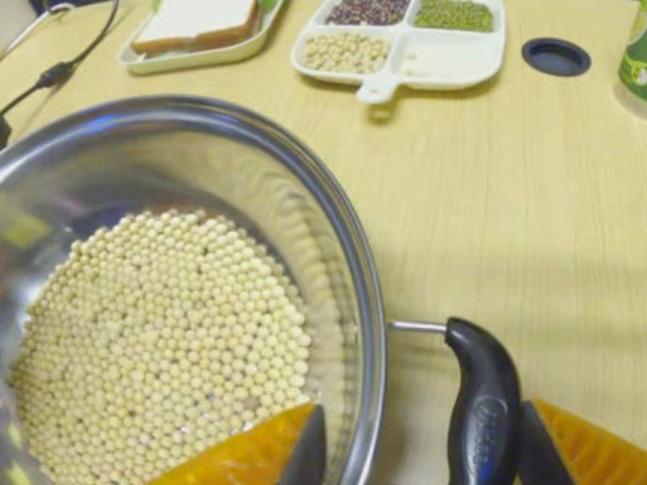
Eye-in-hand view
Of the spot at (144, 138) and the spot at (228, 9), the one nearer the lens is the spot at (144, 138).
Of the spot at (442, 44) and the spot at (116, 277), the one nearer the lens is the spot at (116, 277).
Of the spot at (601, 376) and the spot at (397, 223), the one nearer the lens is the spot at (601, 376).
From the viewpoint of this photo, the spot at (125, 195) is 25.6 centimeters away.
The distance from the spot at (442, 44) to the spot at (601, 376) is 29.3 centimeters.
